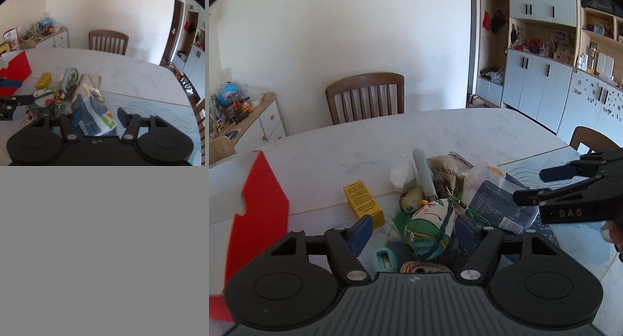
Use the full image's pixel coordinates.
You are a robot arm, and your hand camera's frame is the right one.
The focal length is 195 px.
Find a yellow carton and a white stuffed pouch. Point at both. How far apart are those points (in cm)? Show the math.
Yellow carton: pixel (363, 203), depth ≈ 24.5 cm
White stuffed pouch: pixel (432, 227), depth ≈ 17.0 cm
Gap across the image ≈ 8.2 cm
Depth gap = 24.5 - 17.0 = 7.5 cm
Straight-line distance = √(gap across the image² + depth gap²) = √(8.2² + 7.5²) = 11.1 cm
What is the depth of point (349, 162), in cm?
36.8
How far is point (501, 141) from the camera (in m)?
0.428
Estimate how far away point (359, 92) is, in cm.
101.9
